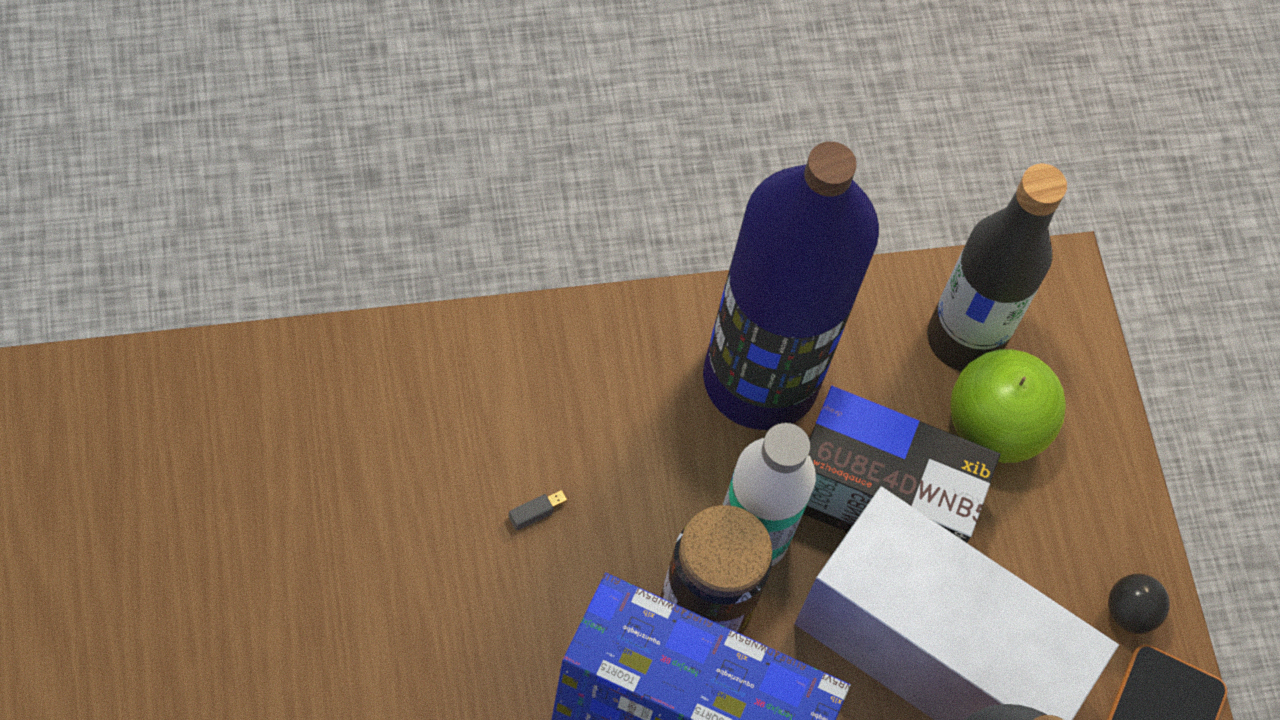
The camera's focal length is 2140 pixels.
1. How far away does the box located at (947, 621) sit from the point where this was shot?
[A] 7 feet
[B] 5 feet
[B] 5 feet
2. Depth of the ball located at (1138, 603) from the viewer?
[A] 10 feet
[B] 5 feet
[C] 3 feet
[D] 1 foot
[B] 5 feet
3. From where this photo was taken, how far away is pixel (540, 507)?
[A] 1 foot
[B] 5 feet
[C] 2 feet
[D] 3 feet
[B] 5 feet
